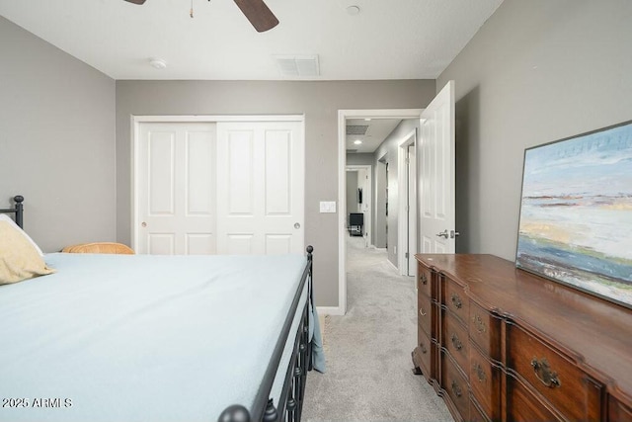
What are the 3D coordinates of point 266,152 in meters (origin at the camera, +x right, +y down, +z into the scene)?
(-0.54, -0.64, 2.94)

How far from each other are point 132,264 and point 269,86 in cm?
213

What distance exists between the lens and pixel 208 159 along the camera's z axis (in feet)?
9.93

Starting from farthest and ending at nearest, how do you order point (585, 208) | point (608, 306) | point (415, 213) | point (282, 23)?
point (415, 213), point (282, 23), point (585, 208), point (608, 306)

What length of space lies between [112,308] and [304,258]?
1108mm

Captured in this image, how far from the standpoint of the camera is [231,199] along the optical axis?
2955 mm

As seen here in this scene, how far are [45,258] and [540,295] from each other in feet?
9.06

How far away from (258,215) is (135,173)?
1.42 metres

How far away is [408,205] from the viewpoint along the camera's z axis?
4.35 meters

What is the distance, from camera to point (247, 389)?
22.6 inches

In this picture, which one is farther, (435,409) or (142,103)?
(142,103)

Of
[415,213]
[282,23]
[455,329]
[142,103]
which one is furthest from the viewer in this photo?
[415,213]

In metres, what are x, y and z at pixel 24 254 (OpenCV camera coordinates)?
(-1.47, 0.22, 1.36)

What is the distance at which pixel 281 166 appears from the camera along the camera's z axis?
116 inches

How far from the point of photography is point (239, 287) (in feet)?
4.08

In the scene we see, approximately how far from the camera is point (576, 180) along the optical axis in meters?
1.12

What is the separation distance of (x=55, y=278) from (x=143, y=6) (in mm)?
1771

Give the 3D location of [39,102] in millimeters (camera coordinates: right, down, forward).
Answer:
(-2192, -860, 2133)

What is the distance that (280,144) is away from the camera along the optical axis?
2.94 metres

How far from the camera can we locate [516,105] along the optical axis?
1.63 meters

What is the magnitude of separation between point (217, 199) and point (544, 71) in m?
2.79

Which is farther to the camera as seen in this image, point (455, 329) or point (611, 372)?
point (455, 329)

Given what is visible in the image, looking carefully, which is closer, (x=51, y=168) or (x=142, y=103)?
(x=51, y=168)
